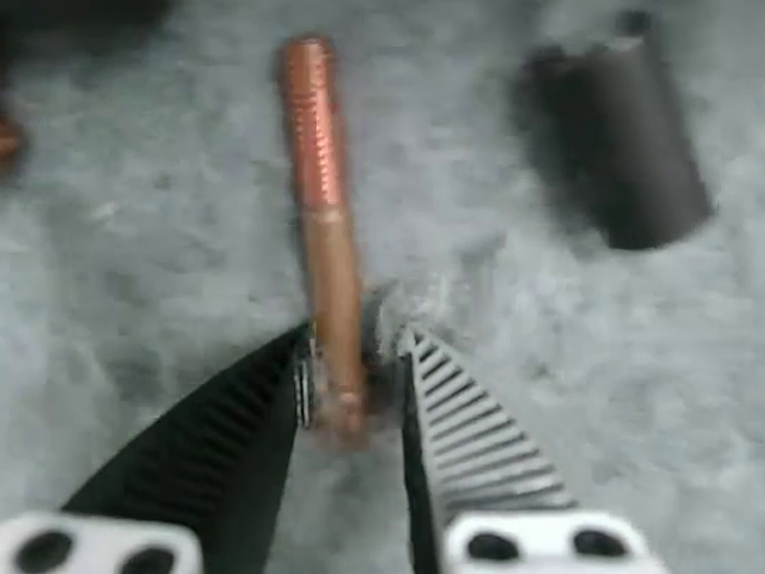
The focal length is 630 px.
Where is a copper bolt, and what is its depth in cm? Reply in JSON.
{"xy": [315, 123], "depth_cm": 11.4}
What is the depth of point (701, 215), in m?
0.109
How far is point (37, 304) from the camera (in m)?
0.134
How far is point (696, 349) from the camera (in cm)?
13.6
